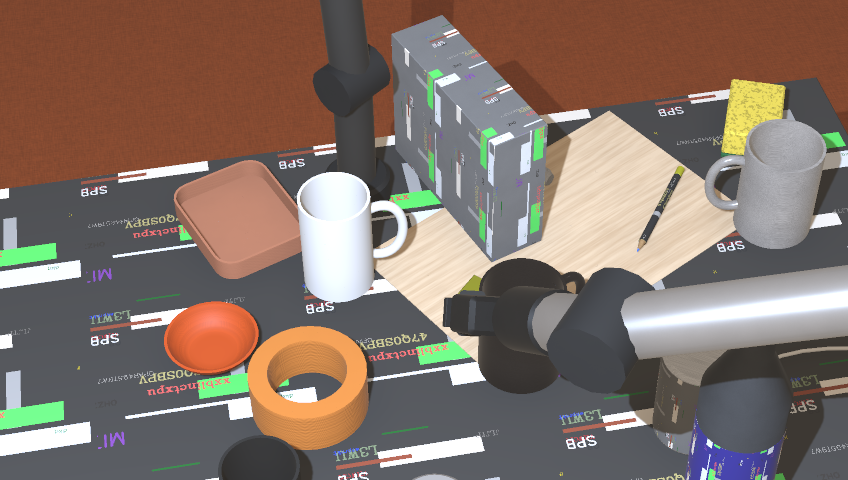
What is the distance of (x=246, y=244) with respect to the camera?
1.748 meters

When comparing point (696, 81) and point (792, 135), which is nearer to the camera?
point (792, 135)

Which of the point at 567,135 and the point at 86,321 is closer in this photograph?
the point at 86,321

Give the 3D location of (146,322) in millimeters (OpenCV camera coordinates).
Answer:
(-281, 83, 1677)

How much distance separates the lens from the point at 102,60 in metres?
2.903

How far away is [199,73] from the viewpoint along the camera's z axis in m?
2.875

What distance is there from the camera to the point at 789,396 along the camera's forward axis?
135.3 cm

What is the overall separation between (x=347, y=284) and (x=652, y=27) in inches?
56.09

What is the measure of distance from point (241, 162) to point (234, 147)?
3.105ft

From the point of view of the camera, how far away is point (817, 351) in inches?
64.47

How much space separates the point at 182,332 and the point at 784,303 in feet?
2.485

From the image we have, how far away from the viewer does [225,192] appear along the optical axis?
70.98 inches

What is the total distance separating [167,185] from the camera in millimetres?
1816

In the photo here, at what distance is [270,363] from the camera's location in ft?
5.182

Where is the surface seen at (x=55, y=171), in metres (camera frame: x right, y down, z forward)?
(-0.602, -0.112, 2.708)

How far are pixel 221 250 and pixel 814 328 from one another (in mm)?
826

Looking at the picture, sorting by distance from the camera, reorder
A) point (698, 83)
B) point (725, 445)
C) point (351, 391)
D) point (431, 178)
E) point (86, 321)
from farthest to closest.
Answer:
point (698, 83) → point (431, 178) → point (86, 321) → point (351, 391) → point (725, 445)
